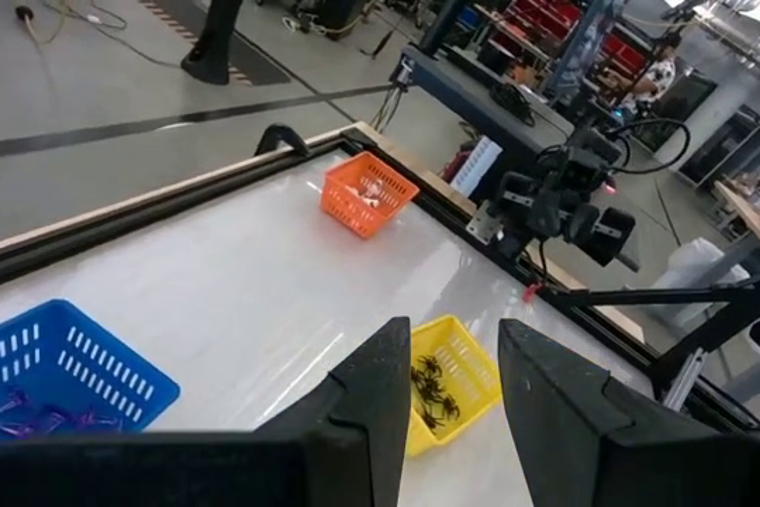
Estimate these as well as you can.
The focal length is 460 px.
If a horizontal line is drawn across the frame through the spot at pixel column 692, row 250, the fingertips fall below it.
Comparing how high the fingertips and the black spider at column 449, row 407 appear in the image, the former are higher.
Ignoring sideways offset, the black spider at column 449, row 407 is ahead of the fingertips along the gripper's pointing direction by 32.6 cm.
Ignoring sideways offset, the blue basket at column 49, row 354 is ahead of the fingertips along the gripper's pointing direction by 18.7 cm.
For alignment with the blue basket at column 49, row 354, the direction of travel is left.
